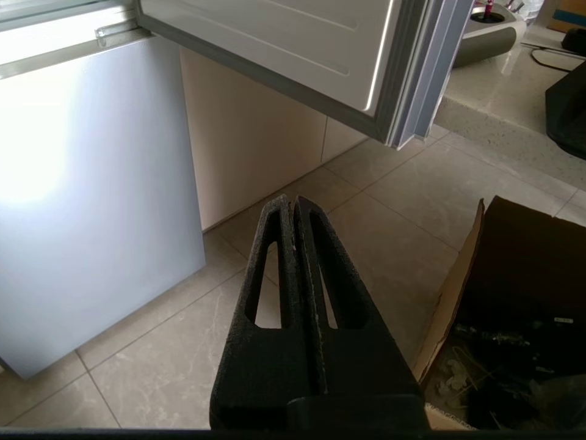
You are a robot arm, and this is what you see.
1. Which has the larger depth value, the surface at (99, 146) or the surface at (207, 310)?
Looking at the surface at (99, 146) and the surface at (207, 310), the one further back is the surface at (207, 310).
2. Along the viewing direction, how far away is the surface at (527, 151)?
In camera coordinates, the surface at (527, 151) has a depth of 47.6 cm.
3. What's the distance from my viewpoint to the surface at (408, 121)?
The scene depth at the surface at (408, 121) is 47.0 cm.
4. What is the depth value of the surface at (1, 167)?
From the lens, the surface at (1, 167) is about 66.3 cm away.
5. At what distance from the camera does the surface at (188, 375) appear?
Along the camera's viewing axis, the surface at (188, 375) is 106.2 cm out.
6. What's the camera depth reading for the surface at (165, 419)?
Looking through the camera, the surface at (165, 419) is about 97.6 cm away.
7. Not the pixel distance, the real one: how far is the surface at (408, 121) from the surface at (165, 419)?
The distance separating the surface at (408, 121) and the surface at (165, 419) is roughly 92.4 cm.
